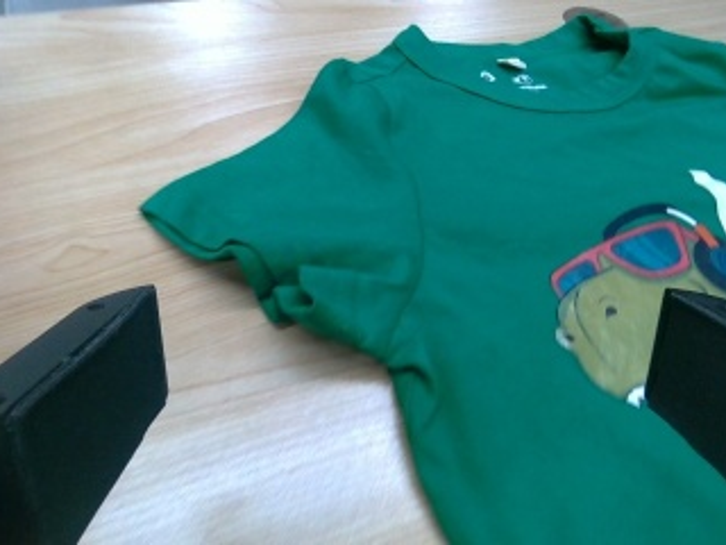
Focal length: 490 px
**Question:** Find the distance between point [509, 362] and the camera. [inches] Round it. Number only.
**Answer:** 7

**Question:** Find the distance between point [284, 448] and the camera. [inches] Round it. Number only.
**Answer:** 6

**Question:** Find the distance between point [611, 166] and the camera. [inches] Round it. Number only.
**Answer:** 10

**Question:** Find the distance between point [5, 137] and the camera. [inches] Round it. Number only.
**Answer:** 9

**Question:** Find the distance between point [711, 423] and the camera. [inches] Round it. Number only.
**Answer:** 3

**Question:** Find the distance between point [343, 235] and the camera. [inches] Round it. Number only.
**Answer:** 8

